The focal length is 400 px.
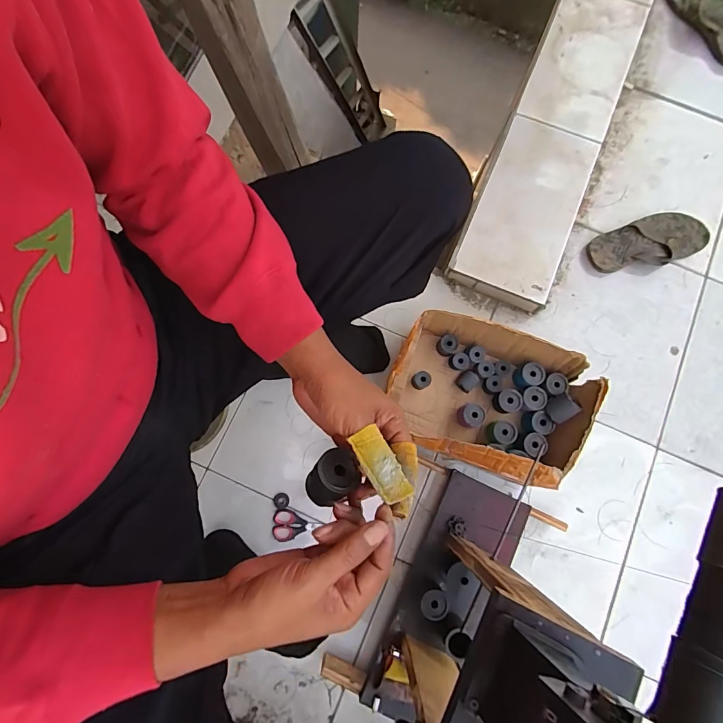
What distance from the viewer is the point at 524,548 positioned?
760 millimetres

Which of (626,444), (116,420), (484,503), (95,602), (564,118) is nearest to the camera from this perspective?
(95,602)

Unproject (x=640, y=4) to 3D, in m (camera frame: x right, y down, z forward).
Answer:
(0.662, -0.845, 0.939)

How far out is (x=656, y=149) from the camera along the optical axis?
92.7 centimetres

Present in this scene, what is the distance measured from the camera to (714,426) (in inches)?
32.21

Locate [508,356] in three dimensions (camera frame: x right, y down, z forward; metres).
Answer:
(0.293, -0.010, 0.792)

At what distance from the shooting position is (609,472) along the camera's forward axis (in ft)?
2.592

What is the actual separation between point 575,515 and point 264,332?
71.5 centimetres

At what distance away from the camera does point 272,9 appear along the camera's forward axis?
1.183m

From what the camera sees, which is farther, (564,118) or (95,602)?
(564,118)

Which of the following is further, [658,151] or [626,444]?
[658,151]

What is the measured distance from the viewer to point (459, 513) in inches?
27.39

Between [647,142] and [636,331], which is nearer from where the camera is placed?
[636,331]

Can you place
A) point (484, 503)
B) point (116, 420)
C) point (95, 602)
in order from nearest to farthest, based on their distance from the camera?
point (95, 602) → point (116, 420) → point (484, 503)

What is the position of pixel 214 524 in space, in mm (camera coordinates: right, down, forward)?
(-278, 310, 751)

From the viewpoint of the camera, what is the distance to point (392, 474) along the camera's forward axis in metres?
0.341

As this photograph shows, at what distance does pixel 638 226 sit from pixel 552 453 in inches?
21.77

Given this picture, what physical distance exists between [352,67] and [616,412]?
2.081 metres

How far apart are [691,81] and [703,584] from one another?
4.334 feet

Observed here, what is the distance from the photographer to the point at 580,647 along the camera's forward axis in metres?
0.374

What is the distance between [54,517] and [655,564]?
3.093ft

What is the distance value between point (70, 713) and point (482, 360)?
28.24 inches

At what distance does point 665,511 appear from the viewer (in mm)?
772
